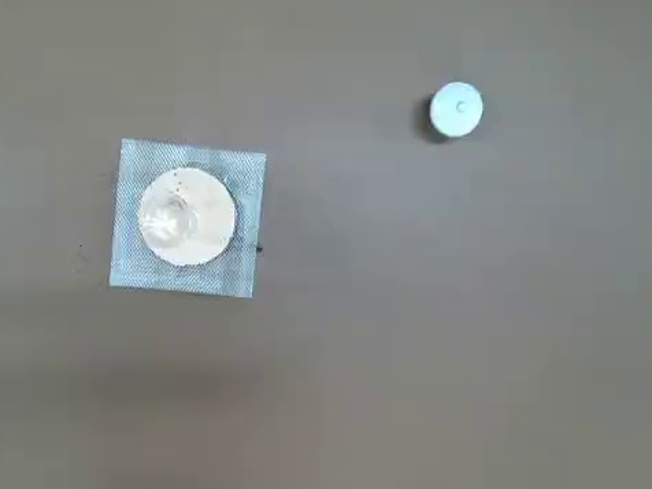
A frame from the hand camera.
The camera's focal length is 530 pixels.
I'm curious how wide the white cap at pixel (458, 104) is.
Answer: I'd put it at 5.1 centimeters.
